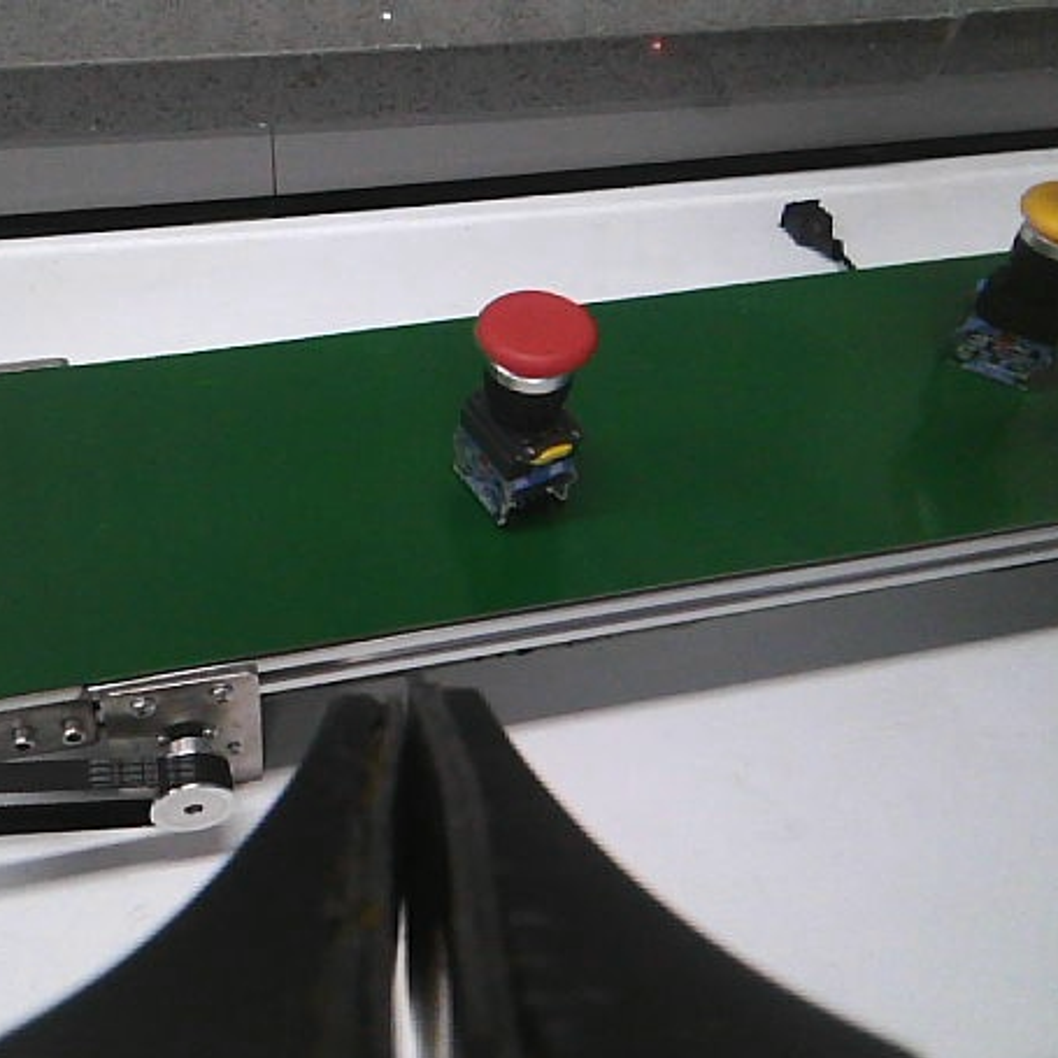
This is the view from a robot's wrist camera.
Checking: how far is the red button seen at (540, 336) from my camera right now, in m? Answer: 0.351 m
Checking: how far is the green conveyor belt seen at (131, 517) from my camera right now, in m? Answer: 0.398 m
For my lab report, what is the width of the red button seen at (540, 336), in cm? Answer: 3.7 cm
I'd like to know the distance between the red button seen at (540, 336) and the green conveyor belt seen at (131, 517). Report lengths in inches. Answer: 6.1 in
